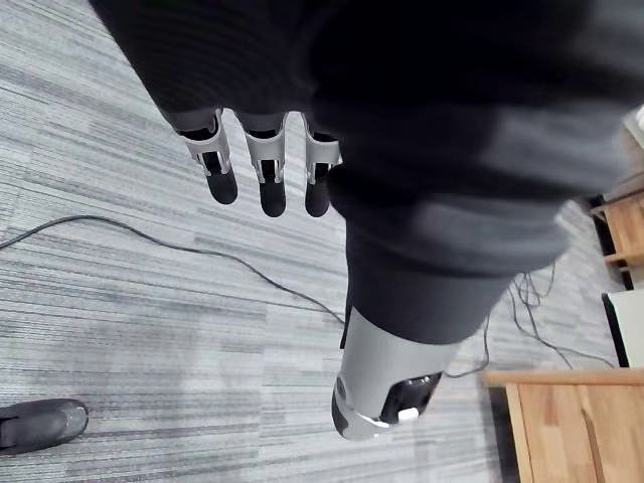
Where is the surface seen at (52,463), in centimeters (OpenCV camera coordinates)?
(-43.0, 33.0, 45.9)

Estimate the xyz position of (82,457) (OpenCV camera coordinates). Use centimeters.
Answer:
(-39.8, 33.2, 48.0)

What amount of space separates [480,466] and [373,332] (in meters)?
1.125

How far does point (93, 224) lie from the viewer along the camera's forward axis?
1.876 feet

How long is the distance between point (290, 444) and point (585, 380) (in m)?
0.817

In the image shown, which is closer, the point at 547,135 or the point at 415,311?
the point at 547,135

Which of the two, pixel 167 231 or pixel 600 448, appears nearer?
pixel 167 231

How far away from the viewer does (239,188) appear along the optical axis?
75.2 cm

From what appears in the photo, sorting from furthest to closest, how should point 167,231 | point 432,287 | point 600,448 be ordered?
1. point 600,448
2. point 167,231
3. point 432,287

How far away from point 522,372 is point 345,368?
1086 millimetres

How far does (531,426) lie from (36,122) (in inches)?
57.04

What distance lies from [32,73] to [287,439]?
0.907 metres

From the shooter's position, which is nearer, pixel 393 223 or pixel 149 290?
pixel 393 223

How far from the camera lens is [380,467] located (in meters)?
0.768

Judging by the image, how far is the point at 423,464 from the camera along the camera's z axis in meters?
0.830

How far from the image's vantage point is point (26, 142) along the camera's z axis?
1.814 feet

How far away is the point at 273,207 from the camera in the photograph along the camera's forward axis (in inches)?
7.36

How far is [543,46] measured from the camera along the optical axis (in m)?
0.045

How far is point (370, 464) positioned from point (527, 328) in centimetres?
94.5

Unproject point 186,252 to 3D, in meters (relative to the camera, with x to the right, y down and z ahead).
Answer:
(-0.306, 0.003, 0.646)

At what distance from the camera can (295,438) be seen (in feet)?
2.193

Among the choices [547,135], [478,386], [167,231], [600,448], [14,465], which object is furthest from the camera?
[478,386]

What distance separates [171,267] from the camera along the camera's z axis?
2.042ft
